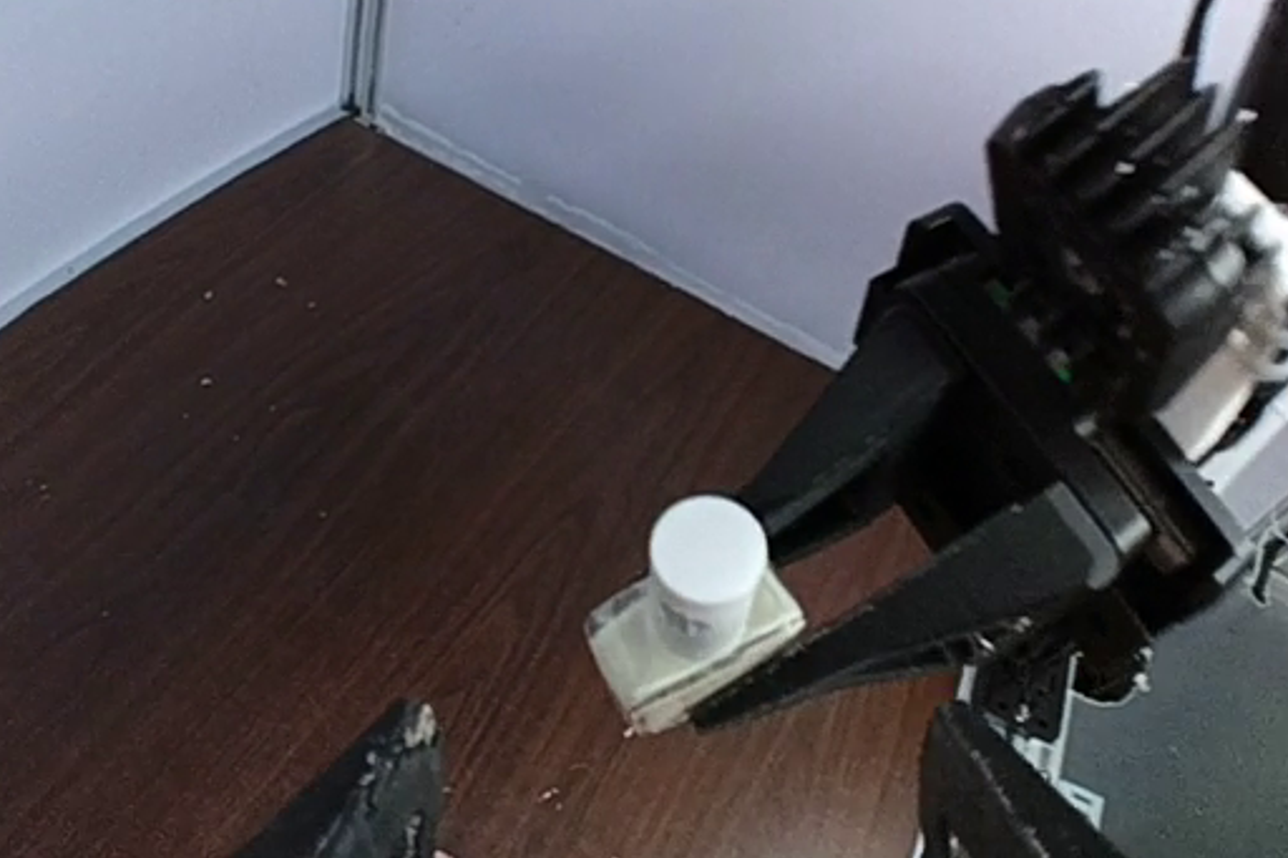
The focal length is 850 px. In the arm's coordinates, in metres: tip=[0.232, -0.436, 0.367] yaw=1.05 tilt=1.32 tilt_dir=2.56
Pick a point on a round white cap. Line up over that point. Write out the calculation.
Round white cap: pixel (710, 547)
Spot straight below the gripper: below the picture
Error right in the picture ≈ 0.003 m
Error up in the picture ≈ 0.027 m
Picture right, in the arm's axes = (cos(yaw), sin(yaw)) = (cos(1.05), sin(1.05)) = (0.498, 0.867)
Picture up, in the arm's axes = (-sin(yaw), cos(yaw)) = (-0.867, 0.498)
Move = error right × picture right + error up × picture up = 0.003 × (0.498, 0.867) + 0.027 × (-0.867, 0.498) = (-0.022, 0.016) m
Target = tip + move = (0.232, -0.436) + (-0.022, 0.016) = (0.210, -0.420) m
Distance to move = √((-0.022)² + 0.016²) = 0.027 m
Lined up already (within 0.02 m)? 0.027 ≥ 0.02, so no
